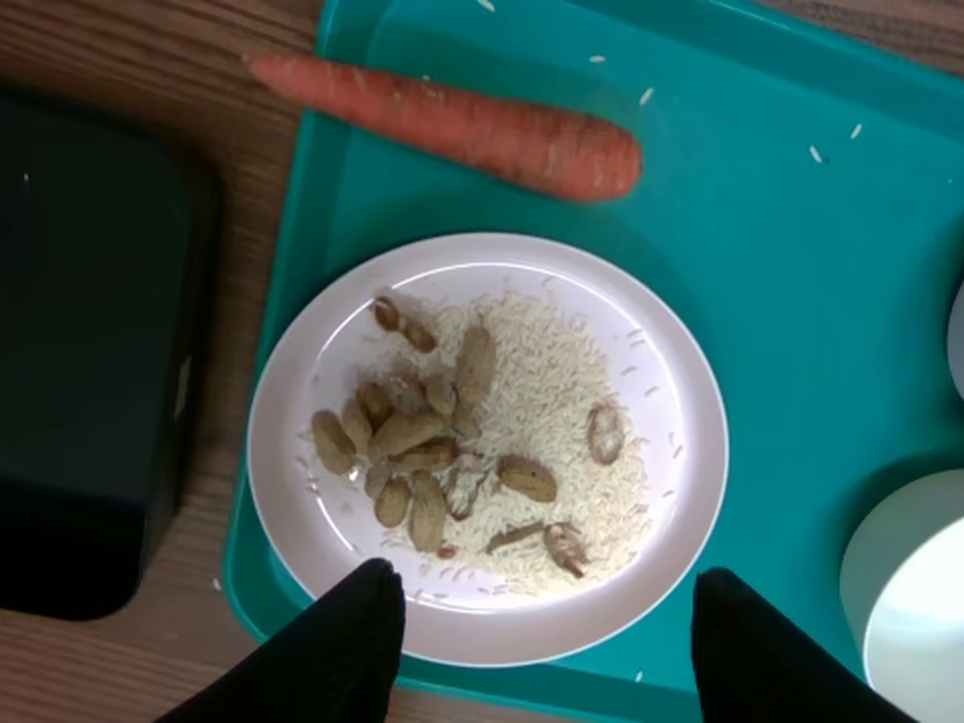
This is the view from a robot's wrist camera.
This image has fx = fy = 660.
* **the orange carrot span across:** 21 mm
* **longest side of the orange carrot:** 126 mm
